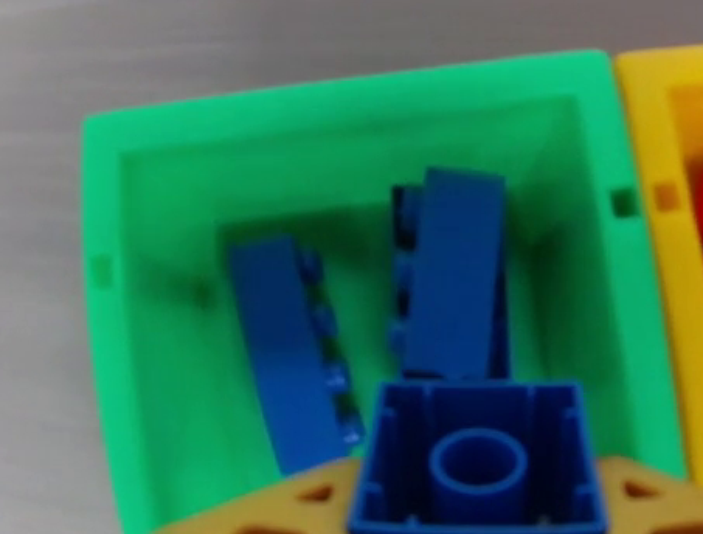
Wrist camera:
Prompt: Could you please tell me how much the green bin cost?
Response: Sorry, I can't tell the green bin's price from a photo.

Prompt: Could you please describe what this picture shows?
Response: A gripper with yellowish fingers holds a blue toy brick over a green bin that has more blue bricks inside, with part of a yellow bin beside it.

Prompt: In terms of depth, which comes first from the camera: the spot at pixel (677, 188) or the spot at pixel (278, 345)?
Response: the spot at pixel (677, 188)

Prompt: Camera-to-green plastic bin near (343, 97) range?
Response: 13.2 cm

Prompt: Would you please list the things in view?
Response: Blue toy bricks, a green bin, part of a yellow bin, gripper fingers and a grey surface.

